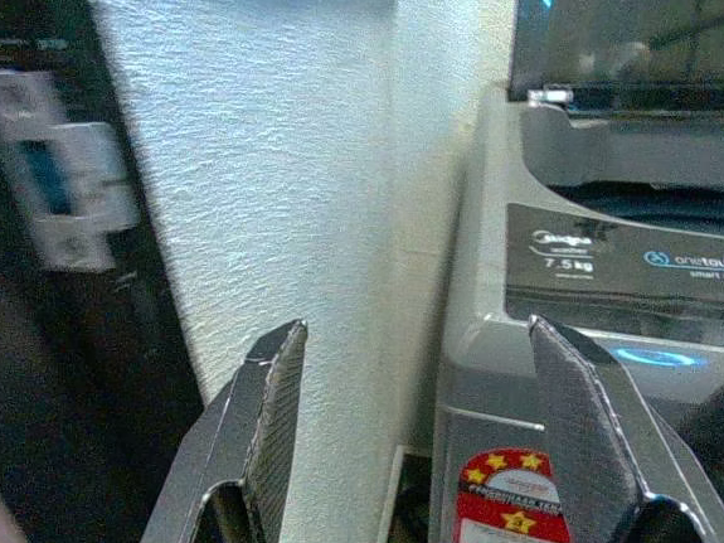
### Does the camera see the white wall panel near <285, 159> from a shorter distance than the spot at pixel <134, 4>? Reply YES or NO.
NO

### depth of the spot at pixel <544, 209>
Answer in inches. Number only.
13.5

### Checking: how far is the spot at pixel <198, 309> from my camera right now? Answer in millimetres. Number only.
249

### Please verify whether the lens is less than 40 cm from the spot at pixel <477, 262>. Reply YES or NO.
YES

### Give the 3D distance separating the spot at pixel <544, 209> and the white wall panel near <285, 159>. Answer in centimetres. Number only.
17.4

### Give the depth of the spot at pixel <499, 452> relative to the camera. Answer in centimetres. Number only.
29.2

